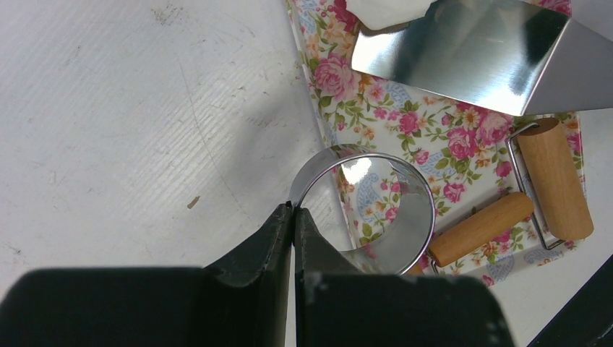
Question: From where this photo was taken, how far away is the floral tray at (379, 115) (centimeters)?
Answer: It's roughly 24.2 centimeters from the lens.

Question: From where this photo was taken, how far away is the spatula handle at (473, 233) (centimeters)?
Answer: It's roughly 25.1 centimeters from the lens.

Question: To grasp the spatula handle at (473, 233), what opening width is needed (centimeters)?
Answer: Close to 2.3 centimeters.

